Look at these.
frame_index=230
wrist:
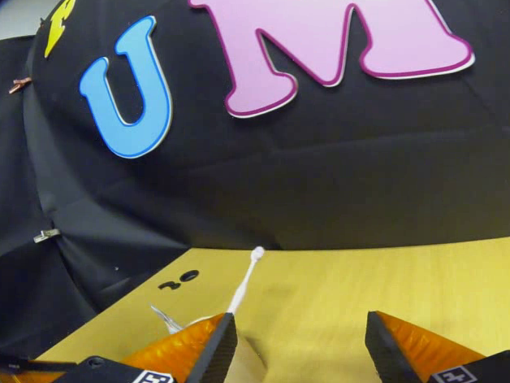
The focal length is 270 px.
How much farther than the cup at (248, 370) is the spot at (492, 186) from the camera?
Around 5.5 cm, I think.
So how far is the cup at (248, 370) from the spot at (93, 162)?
Approximately 72.6 cm.
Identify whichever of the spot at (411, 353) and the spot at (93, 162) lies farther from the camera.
The spot at (93, 162), it's more distant.
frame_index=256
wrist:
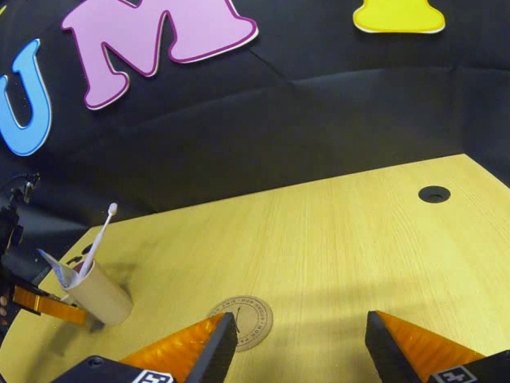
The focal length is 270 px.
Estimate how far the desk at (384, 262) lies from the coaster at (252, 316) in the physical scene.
Around 17.6 cm.
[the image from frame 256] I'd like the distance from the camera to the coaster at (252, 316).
That's 27.3 cm.
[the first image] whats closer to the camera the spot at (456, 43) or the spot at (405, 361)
That would be the spot at (405, 361).
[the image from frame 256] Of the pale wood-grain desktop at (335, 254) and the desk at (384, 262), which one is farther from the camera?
The pale wood-grain desktop is the more distant one.
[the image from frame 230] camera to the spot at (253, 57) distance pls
Around 34.1 cm.
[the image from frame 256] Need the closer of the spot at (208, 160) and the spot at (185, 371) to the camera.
The spot at (185, 371) is closer.
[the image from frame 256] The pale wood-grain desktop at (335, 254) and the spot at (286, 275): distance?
7.3 cm or so.
